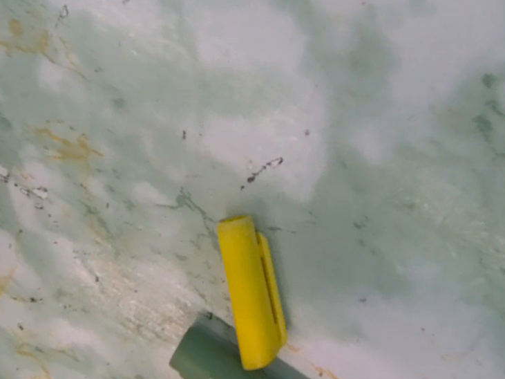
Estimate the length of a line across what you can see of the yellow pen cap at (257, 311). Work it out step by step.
True size ~ 4.1 cm
Endpoints: (239, 215), (267, 364)
Apparent size = sqrt((267 - 239)**2 + (364 - 215)**2) = 152 px
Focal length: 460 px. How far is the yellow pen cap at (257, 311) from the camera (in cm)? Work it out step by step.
Depth = focal length * true size / apparent size = 460 * 4.1 / 152 = 12.4 cm
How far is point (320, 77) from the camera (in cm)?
12.7
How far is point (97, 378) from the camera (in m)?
0.160
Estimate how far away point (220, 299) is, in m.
0.145
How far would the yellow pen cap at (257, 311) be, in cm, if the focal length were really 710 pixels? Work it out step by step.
Depth = focal length * true size / apparent size = 710 * 4.1 / 152 = 19.2 cm
